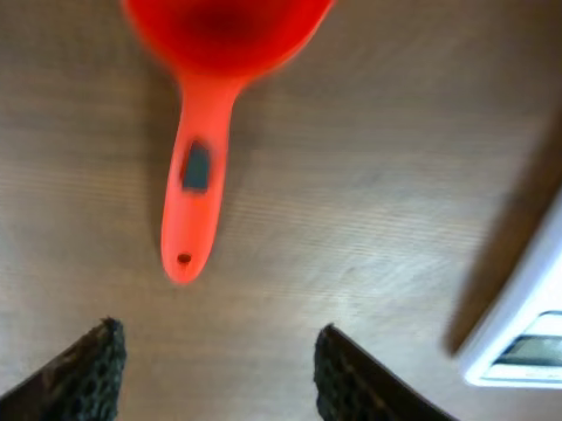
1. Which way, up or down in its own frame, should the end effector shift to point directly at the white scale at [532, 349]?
down
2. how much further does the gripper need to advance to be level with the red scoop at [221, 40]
6.3 centimetres
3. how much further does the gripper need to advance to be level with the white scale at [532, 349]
7.0 centimetres
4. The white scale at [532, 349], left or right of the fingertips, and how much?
right 15.5 centimetres
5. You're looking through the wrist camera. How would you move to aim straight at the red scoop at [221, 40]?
left 0.1 centimetres, up 6.8 centimetres
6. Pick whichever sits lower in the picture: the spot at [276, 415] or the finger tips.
the spot at [276, 415]
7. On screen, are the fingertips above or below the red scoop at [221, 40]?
below
